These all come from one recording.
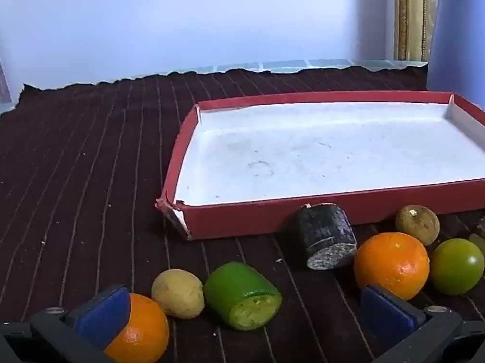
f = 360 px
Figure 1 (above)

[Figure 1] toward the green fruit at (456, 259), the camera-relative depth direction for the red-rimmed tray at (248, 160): closer
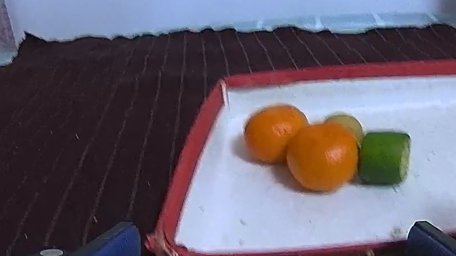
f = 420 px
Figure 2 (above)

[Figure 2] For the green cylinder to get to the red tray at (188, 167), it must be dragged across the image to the left.
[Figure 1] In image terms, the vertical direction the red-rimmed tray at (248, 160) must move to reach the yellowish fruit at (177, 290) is down.
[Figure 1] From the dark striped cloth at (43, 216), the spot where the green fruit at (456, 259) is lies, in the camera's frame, 294mm to the right, 19mm down and 104mm back.
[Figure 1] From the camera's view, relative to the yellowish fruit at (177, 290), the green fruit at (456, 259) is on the right.
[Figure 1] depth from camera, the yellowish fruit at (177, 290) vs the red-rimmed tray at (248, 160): closer
